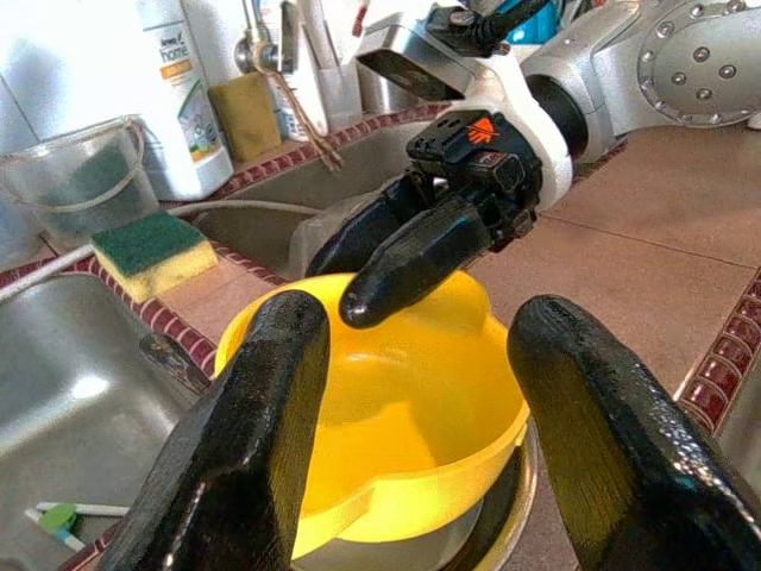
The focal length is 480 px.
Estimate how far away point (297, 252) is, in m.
0.50
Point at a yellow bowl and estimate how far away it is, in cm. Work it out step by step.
Position in the image: (423, 413)
Edge pixels: (330, 276), (435, 528)
Span in the image = √((435 − 330)² + (528 − 276)²) = 273 px
Actual span ≈ 11.0 cm
Distance from the camera = focal length × actual span / span in the image = 480 × 11.0 / 273 = 19.3 cm
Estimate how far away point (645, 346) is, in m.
0.25
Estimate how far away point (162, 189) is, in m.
0.50
